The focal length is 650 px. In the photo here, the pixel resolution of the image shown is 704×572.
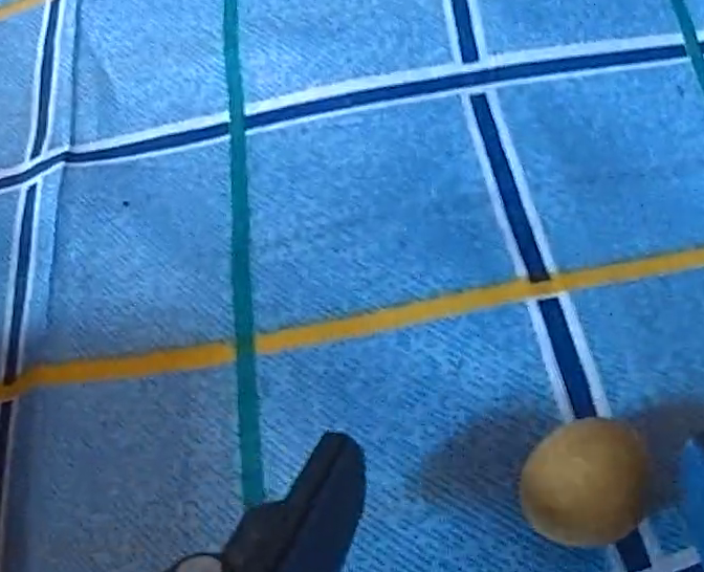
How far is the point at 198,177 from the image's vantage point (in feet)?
0.641

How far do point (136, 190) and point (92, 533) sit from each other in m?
0.104

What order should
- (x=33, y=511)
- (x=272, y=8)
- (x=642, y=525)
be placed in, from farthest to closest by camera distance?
1. (x=272, y=8)
2. (x=33, y=511)
3. (x=642, y=525)

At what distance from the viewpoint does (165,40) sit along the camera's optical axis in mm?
210

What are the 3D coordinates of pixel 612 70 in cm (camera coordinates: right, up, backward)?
(8.3, 7.2, -18.9)

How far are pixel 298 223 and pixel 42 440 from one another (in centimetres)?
9.4

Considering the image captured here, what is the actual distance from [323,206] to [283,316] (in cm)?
3.7

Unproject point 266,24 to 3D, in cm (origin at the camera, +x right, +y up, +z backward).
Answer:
(-3.3, 8.7, -20.4)

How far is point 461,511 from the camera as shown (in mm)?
127

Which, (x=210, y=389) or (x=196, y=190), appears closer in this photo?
(x=210, y=389)

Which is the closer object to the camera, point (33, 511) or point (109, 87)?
point (33, 511)

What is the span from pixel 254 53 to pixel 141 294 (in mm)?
86

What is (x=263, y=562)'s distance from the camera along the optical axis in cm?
8.0

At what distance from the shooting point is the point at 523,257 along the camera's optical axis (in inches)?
6.48

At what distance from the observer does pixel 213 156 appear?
198 millimetres

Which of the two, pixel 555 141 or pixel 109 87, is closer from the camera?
pixel 555 141

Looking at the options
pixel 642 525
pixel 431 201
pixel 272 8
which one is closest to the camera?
pixel 642 525

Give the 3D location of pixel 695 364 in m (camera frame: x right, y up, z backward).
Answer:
(0.081, -0.019, -0.136)

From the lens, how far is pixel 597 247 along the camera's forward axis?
0.163 m

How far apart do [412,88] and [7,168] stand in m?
0.149

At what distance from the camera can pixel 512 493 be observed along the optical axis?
12.8 cm

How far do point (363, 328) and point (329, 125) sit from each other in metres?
0.071

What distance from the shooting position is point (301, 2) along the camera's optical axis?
20.4 centimetres
